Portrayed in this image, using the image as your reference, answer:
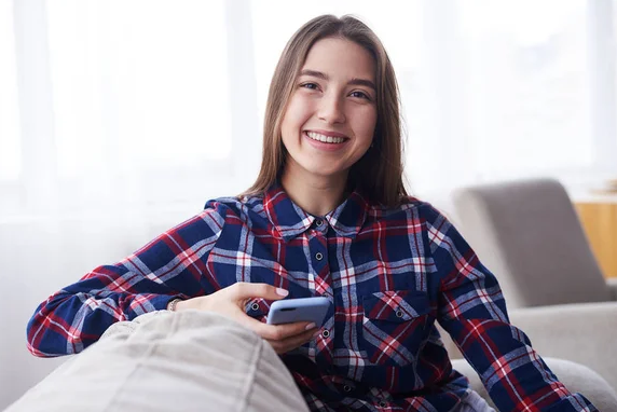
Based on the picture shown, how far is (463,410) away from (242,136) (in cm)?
171

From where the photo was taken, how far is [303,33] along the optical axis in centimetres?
142

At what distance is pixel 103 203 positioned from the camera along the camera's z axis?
268cm

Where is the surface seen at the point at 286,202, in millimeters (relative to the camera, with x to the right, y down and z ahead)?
(-36, -6, 1386)

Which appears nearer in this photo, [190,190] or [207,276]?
[207,276]

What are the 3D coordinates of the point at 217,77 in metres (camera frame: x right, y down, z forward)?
(-0.30, -0.43, 2.82)

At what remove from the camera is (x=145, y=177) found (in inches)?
108

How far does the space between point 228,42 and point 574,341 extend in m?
1.53

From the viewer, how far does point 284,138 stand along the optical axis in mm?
1411

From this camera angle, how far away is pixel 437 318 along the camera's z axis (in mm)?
1364

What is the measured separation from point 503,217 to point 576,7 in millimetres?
1572

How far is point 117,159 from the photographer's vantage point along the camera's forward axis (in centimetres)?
270

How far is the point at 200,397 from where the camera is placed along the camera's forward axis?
1.77 feet

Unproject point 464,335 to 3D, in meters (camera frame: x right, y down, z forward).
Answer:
(0.24, 0.20, 1.31)

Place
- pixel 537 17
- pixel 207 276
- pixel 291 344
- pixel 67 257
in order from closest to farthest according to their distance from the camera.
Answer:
pixel 291 344 → pixel 207 276 → pixel 67 257 → pixel 537 17

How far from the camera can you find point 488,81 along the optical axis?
332cm

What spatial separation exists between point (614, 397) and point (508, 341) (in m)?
0.22

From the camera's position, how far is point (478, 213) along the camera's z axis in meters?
2.30

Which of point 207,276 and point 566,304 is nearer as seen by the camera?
point 207,276

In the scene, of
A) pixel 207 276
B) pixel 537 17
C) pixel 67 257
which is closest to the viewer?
pixel 207 276

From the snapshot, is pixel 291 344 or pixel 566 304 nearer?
pixel 291 344

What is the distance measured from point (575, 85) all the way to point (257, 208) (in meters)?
2.50

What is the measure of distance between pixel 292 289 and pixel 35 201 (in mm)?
1539
